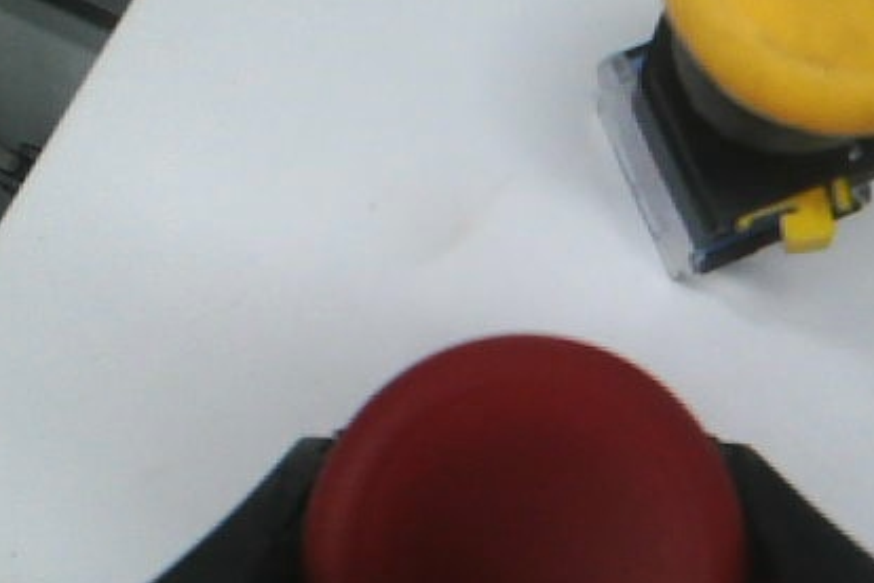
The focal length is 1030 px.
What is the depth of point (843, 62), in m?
0.097
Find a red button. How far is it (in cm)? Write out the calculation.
Position in the image: (526, 558)
Opposite edges: (305, 566), (742, 566)
Size in the image = 742 − 305 = 437 px
Real size ≈ 3.9 cm
Distance = focal length × real size ÷ size in the image = 1030 × 3.9 ÷ 437 = 9.2 cm
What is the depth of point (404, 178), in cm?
17.4
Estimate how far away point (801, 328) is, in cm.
16.8
